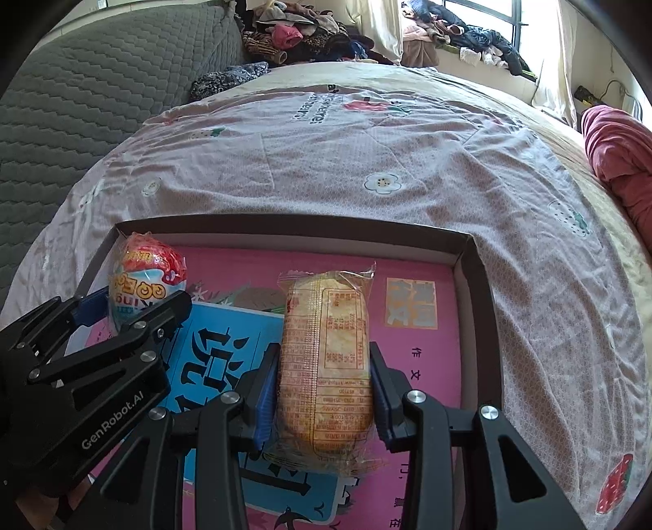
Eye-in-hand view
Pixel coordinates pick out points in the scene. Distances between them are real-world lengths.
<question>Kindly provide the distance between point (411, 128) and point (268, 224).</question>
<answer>25.2 cm.</answer>
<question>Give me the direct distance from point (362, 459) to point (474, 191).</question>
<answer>22.7 cm.</answer>
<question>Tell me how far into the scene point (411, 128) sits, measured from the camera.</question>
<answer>27.1 cm.</answer>
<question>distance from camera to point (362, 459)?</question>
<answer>9.0 cm.</answer>
